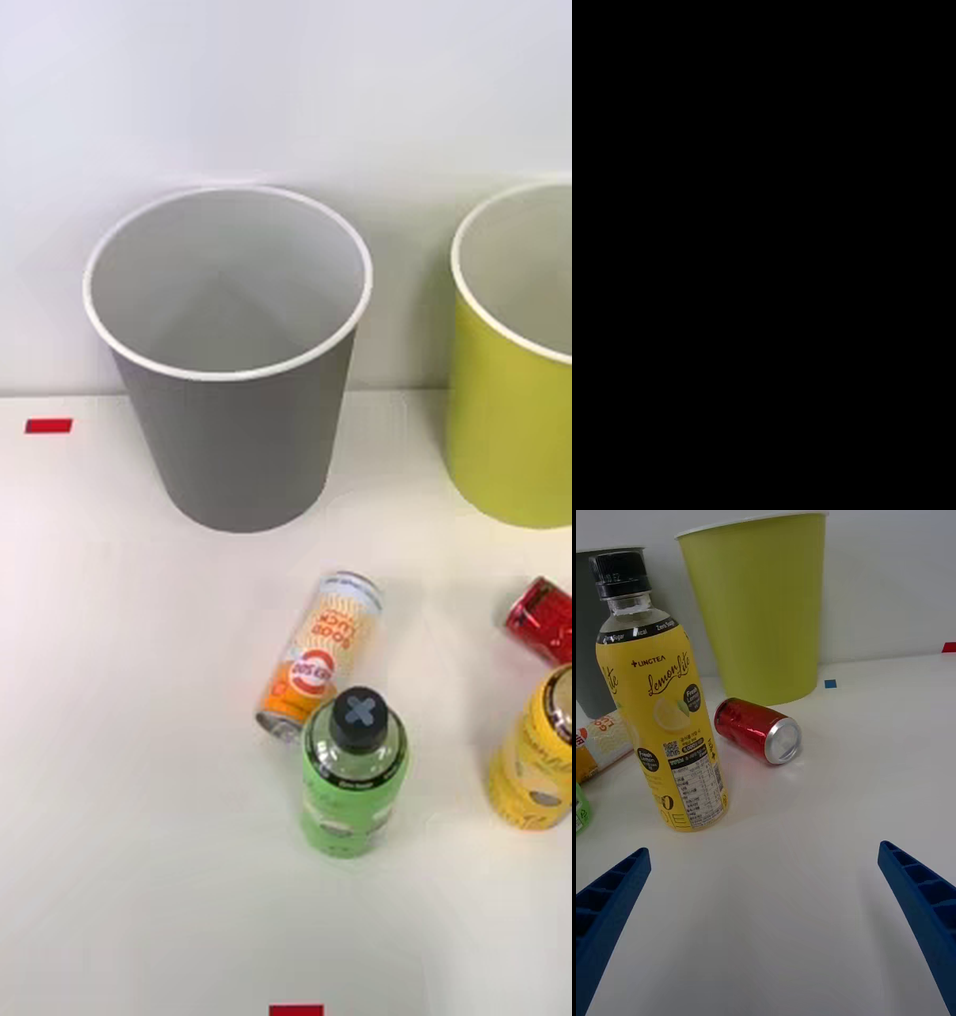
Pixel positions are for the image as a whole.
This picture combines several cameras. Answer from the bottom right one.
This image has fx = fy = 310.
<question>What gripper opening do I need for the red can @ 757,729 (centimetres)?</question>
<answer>That'd be about 5.7 cm.</answer>
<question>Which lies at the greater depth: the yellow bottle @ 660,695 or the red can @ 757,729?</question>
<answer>The red can is farther.</answer>
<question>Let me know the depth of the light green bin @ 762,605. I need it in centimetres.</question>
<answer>39.0 cm or so.</answer>
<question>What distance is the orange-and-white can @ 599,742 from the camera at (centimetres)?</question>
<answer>Around 35.6 cm.</answer>
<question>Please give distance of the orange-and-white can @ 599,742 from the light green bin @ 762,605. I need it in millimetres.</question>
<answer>About 260 mm apart.</answer>
